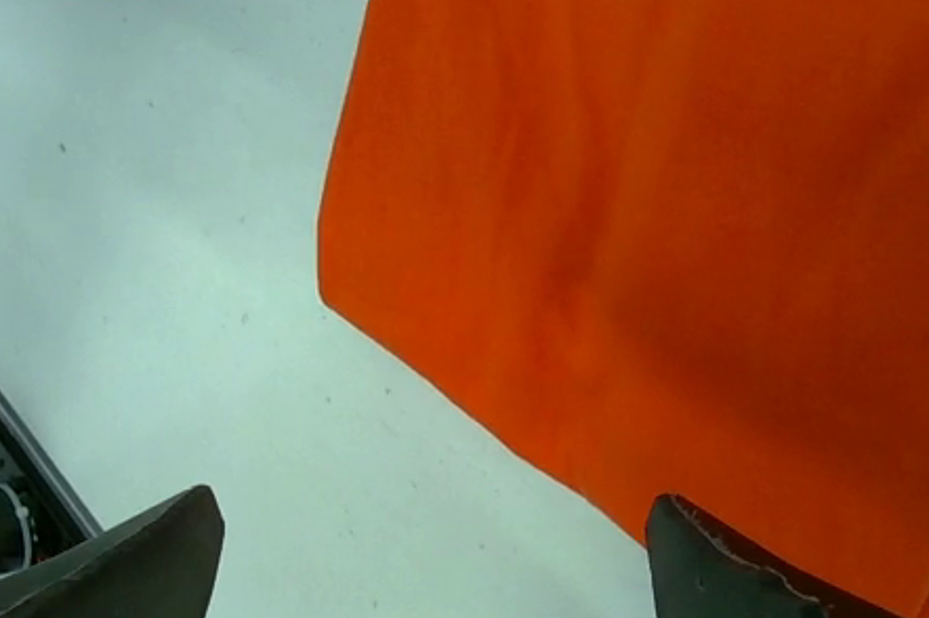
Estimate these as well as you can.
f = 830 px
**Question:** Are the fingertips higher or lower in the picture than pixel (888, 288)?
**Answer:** lower

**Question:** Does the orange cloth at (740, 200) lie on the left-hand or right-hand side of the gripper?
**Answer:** right

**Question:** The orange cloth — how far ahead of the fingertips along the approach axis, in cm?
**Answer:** 8.1 centimeters

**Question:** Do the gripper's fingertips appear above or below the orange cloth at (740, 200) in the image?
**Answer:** below

